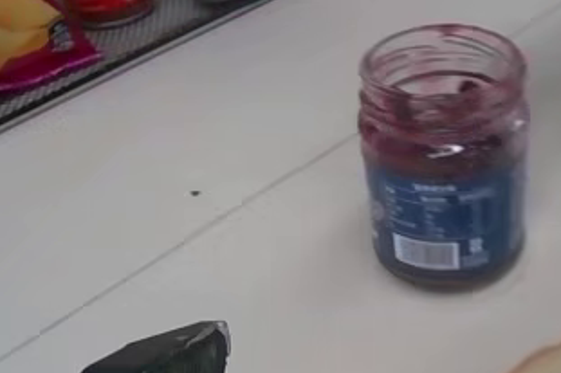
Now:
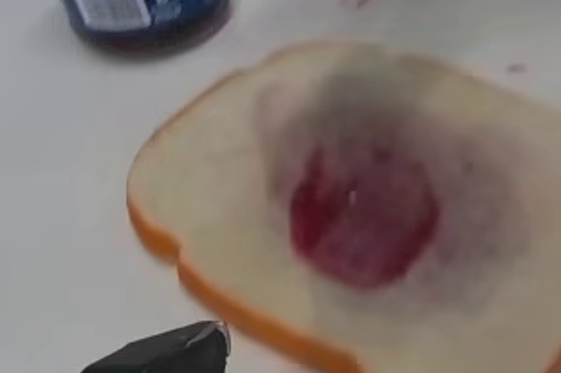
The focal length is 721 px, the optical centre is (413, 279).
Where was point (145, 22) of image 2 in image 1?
[454, 266]
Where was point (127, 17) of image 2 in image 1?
[439, 260]
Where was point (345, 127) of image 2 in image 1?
out of view
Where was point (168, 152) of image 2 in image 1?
out of view
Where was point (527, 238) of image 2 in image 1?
out of view
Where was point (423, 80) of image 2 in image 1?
out of view
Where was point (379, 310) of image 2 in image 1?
out of view
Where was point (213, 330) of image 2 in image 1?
on the gripper
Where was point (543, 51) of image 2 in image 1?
out of view
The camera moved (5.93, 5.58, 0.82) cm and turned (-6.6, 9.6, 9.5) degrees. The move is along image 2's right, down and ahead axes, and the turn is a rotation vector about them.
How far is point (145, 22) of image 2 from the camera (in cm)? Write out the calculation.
Same point in image 1: (454, 266)
Lens distortion: small
With the camera's turn undone = (454, 266) rotated by (6.6, -9.6, -9.5) degrees = (323, 186)
Shift in x = 323 − 145 = 178 px
Pixels from centre = 323 − 413 = -90 px
Depth = (focal length × move right − pixels from centre × move ahead) ÷ shift = (721 × 5.93 − (-90) × 0.82) ÷ 178 = (4275.53 − (-73.8)) ÷ 178 = 4349.33 ÷ 178 = 24.4 cm
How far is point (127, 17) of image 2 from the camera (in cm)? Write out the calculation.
Same point in image 1: (439, 260)
Lens distortion: small
With the camera's turn undone = (439, 260) rotated by (6.6, -9.6, -9.5) degrees = (307, 182)
Shift in x = 307 − 127 = 180 px
Pixels from centre = 307 − 413 = -106 px
Depth = (focal length × move right − pixels from centre × move ahead) ÷ shift = (721 × 5.93 − (-106) × 0.82) ÷ 180 = (4275.53 − (-86.92)) ÷ 180 = 4362.45 ÷ 180 = 24.2 cm
